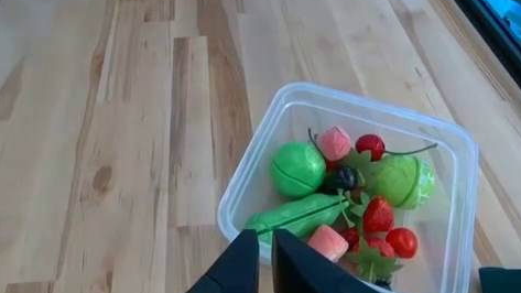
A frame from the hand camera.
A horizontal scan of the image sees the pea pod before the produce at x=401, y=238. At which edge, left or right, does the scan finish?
right
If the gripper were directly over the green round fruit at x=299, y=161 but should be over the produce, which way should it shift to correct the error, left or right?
right
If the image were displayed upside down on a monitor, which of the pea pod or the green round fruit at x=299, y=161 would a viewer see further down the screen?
the green round fruit
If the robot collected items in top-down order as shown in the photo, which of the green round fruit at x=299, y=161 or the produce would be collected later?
the produce
